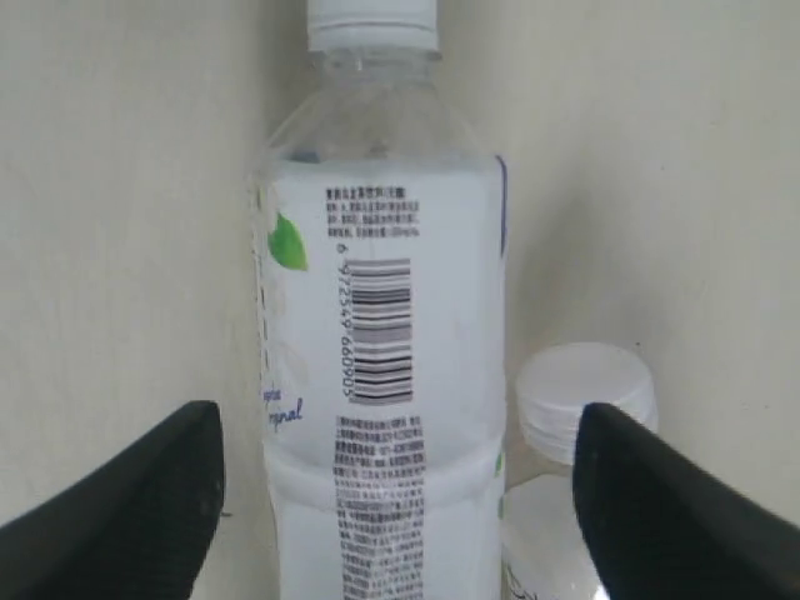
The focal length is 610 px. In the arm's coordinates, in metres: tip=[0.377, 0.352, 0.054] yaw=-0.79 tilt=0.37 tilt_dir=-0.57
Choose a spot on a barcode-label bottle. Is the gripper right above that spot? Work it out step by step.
Barcode-label bottle: at (376, 376)
Spot straight below the gripper: (383, 417)
Error right in the image ≈ -0.001 m
Error up in the image ≈ 0.009 m
Image right, in the arm's axes = (cos(yaw), sin(yaw)) = (cos(-0.79), sin(-0.79)) = (0.704, -0.710)
Image up, in the arm's axes = (-sin(yaw), cos(yaw)) = (0.710, 0.704)
Move = error right × image right + error up × image up = -0.001 × (0.704, -0.710) + 0.009 × (0.710, 0.704) = (0.006, 0.007) m
Goal = tip + move = (0.377, 0.352) + (0.006, 0.007) = (0.383, 0.359) m
Distance to move = √(0.006² + 0.007²) = 0.009 m
Lined up (within 0.02 m)? 0.009 < 0.02, so yes
